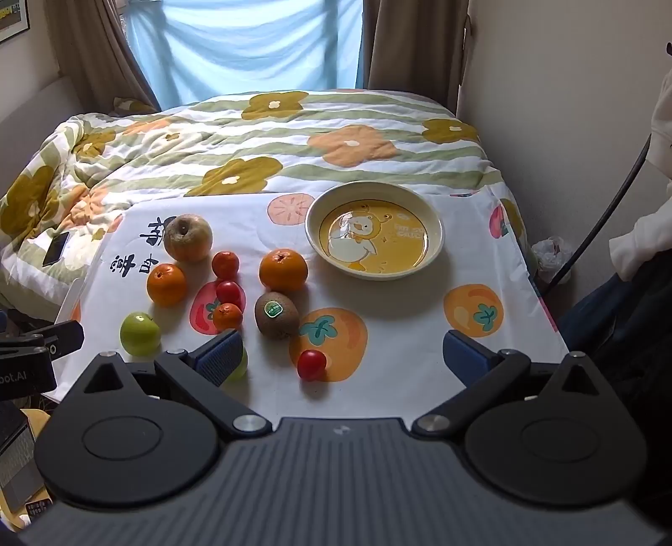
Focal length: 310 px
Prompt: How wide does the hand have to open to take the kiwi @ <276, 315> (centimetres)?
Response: Around 4.7 cm.

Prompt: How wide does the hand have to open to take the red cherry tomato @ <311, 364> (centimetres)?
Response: Around 3.1 cm.

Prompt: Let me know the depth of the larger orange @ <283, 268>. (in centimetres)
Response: Around 37.2 cm.

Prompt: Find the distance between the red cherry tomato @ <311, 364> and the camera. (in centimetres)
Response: Around 31.6 cm.

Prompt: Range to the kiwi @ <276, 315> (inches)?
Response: Around 13.3 in.

